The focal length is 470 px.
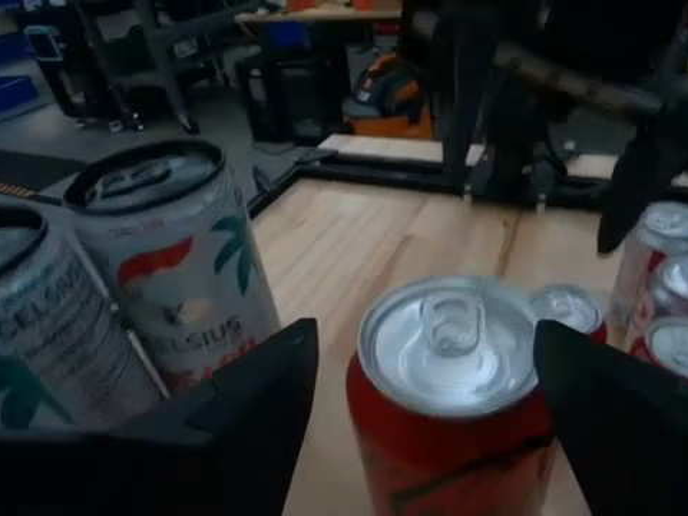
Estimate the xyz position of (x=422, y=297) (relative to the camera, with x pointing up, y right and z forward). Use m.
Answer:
(-0.012, 0.024, 0.140)

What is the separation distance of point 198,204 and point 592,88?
0.626ft

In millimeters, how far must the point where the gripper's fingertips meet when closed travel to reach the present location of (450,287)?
38

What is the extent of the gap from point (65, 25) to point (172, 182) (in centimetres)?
407.5

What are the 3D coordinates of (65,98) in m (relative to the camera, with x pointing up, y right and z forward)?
(1.254, -2.174, 3.845)

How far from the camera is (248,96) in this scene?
3070mm

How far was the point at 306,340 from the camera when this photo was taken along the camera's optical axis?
0.095 m

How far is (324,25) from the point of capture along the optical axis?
3.080 meters

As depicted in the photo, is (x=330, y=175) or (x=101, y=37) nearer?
(x=330, y=175)

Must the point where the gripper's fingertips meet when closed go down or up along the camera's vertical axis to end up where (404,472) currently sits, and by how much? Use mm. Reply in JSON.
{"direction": "down", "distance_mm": 36}

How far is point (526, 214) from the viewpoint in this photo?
63.6cm

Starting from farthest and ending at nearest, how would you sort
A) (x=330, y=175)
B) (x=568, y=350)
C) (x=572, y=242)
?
(x=330, y=175)
(x=572, y=242)
(x=568, y=350)

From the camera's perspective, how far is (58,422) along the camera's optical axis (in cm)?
14.7

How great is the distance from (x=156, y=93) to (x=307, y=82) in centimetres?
163.5

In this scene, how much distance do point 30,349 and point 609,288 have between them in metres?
0.527

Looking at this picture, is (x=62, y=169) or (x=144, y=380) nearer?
(x=144, y=380)

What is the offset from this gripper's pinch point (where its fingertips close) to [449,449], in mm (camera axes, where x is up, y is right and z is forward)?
(-27, 6, 4)

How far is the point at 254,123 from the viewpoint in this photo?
316.9cm

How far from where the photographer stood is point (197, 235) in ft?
0.515

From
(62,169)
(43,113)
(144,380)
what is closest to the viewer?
(144,380)

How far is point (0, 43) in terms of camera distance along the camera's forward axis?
4547mm

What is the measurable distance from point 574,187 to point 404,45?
500mm

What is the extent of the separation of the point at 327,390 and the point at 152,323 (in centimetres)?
26.0

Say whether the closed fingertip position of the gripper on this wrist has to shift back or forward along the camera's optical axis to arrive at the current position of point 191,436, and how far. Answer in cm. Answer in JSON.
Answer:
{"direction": "back", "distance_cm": 5.0}

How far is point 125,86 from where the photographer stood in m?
3.628

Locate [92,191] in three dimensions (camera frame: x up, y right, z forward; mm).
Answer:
(22, -82, 161)

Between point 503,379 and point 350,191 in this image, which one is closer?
point 503,379
